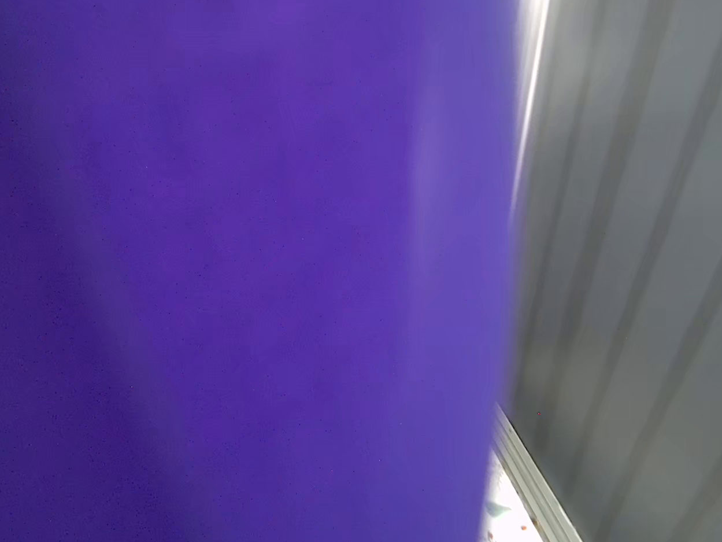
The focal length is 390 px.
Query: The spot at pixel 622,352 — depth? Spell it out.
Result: Forty centimetres.
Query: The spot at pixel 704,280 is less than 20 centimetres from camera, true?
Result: No.
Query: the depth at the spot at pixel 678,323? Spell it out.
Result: Thirty-four centimetres.
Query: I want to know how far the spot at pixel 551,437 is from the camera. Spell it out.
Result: Fifty-five centimetres.
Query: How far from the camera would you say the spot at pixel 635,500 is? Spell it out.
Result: Forty-two centimetres.
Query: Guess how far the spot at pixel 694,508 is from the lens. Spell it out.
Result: Thirty-six centimetres.
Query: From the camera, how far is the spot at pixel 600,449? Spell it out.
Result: Forty-six centimetres.
